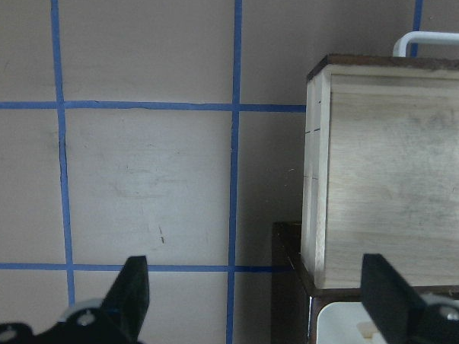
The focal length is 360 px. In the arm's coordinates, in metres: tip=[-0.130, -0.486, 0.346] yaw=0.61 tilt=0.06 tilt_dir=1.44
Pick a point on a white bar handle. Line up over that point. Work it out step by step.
White bar handle: pixel (418, 36)
Going straight down, the gripper lands at: (233, 158)
Offset right in the picture ≈ 0.181 m
Offset up in the picture ≈ 0.136 m
Picture right, in the arm's axes = (cos(yaw), sin(yaw)) = (cos(0.61), sin(0.61)) = (0.820, 0.573)
Picture up, in the arm's axes = (-sin(yaw), cos(yaw)) = (-0.573, 0.820)
Move = offset right × picture right + offset up × picture up = 0.181 × (0.820, 0.573) + 0.136 × (-0.573, 0.820) = (0.070, 0.215) m
New position = tip + move = (-0.130, -0.486) + (0.070, 0.215) = (-0.060, -0.271) m
Length of the move = √(0.070² + 0.215²) = 0.226 m
Lined up already (within 0.02 m)? 0.226 ≥ 0.02, so no
